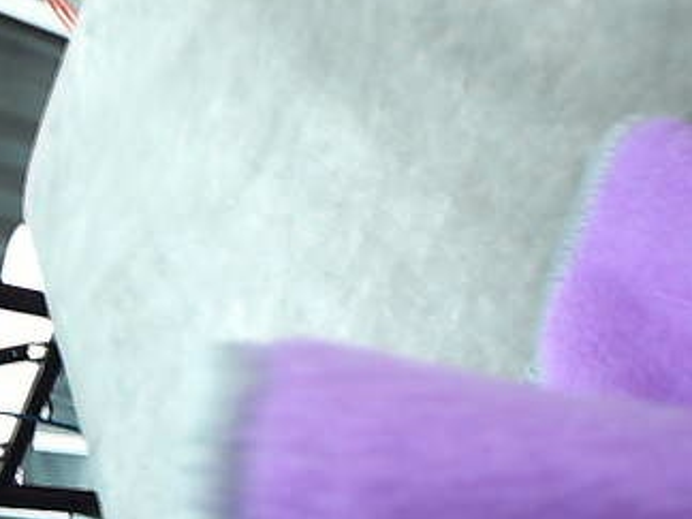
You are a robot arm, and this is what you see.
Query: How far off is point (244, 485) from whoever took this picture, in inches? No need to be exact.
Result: 4
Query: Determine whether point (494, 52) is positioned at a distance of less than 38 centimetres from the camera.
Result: yes
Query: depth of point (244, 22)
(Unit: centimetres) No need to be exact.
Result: 41
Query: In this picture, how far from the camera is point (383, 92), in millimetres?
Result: 300
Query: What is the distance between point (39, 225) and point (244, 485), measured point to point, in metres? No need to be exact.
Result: 0.57
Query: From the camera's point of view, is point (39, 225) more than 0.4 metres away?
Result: yes
